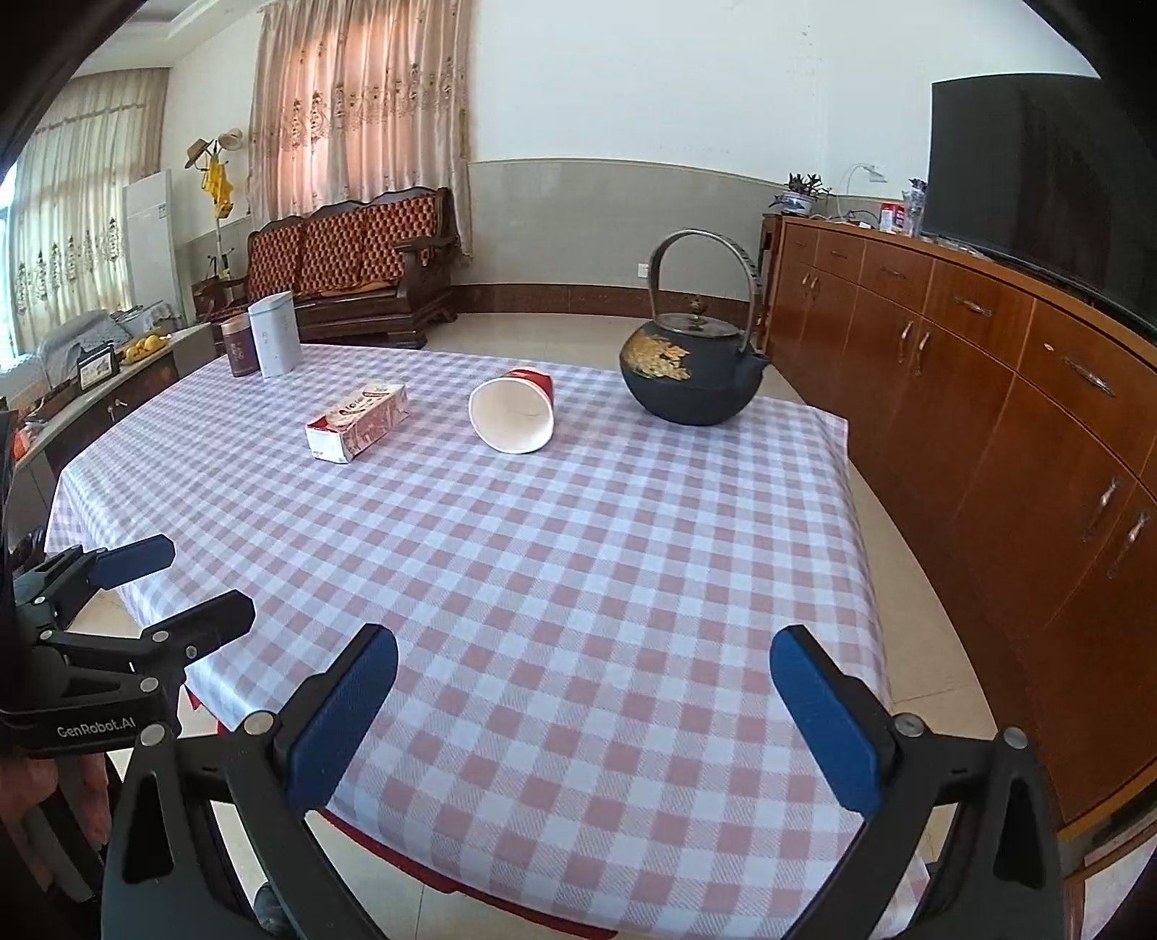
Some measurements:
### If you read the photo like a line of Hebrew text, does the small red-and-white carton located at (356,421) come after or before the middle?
after

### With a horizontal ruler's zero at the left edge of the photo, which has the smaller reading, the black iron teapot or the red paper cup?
the red paper cup

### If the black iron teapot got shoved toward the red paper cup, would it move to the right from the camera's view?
no

